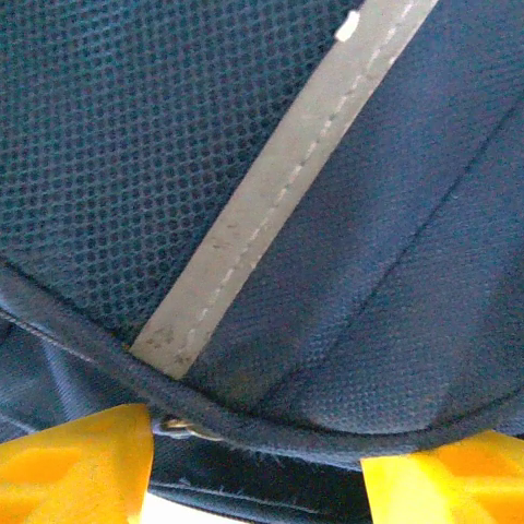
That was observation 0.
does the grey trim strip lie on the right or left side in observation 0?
right

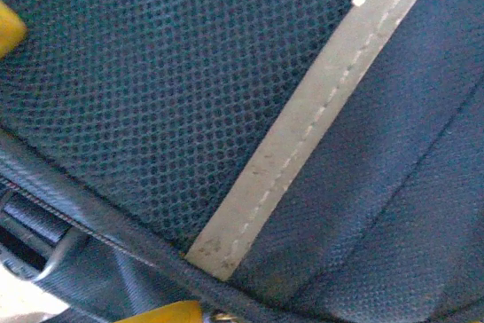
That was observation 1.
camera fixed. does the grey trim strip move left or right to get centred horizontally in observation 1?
left

